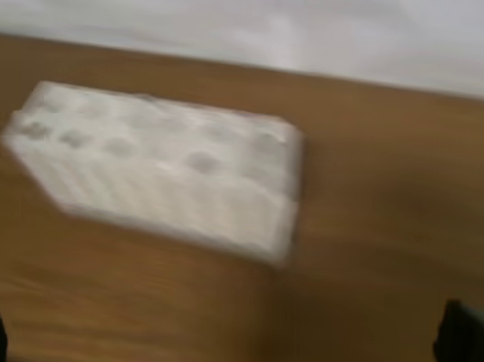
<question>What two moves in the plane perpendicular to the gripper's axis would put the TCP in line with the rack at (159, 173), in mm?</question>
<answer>left by 38 mm and down by 44 mm</answer>
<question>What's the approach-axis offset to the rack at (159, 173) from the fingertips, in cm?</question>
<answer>17 cm</answer>
